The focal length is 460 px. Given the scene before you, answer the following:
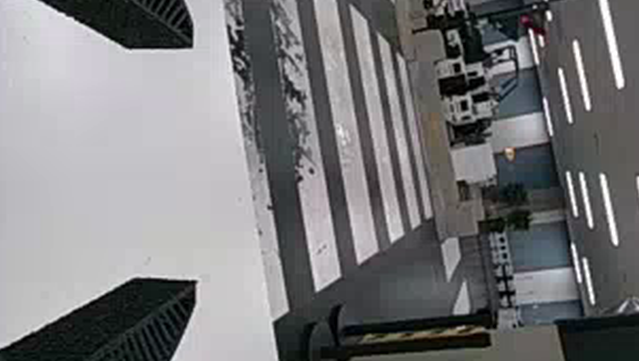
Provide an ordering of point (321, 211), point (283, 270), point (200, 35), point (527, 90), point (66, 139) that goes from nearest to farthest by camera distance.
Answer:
point (66, 139) < point (200, 35) < point (283, 270) < point (321, 211) < point (527, 90)

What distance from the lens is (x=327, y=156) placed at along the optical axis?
10.086 feet

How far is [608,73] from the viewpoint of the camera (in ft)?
19.829

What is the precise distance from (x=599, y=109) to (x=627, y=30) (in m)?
2.334

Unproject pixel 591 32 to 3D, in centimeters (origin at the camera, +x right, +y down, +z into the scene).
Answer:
(415.0, -225.5, 657.3)

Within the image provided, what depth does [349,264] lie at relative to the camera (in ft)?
10.198

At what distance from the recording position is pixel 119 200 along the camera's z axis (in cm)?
46.2

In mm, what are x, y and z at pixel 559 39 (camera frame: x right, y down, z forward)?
(5003, -2946, 9052)

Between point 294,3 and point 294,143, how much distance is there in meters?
0.993

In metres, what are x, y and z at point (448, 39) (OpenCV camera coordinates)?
(2.522, -2.746, 8.654)

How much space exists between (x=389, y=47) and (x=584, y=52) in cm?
400.3

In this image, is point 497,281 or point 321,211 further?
point 497,281

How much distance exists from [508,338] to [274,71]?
2068 mm

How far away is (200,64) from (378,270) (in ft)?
10.620

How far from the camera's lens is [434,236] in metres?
6.185

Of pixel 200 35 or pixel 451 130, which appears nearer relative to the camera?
pixel 200 35

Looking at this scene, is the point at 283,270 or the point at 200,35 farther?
the point at 283,270

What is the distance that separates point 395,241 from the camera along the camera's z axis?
427.1 cm

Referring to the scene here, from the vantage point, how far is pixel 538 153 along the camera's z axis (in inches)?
535.94

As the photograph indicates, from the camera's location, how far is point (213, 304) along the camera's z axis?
0.563 m

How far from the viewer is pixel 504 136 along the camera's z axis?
1399.6 centimetres

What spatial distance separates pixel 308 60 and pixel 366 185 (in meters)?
1.175

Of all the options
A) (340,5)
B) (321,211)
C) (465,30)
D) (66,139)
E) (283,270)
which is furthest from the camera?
(465,30)
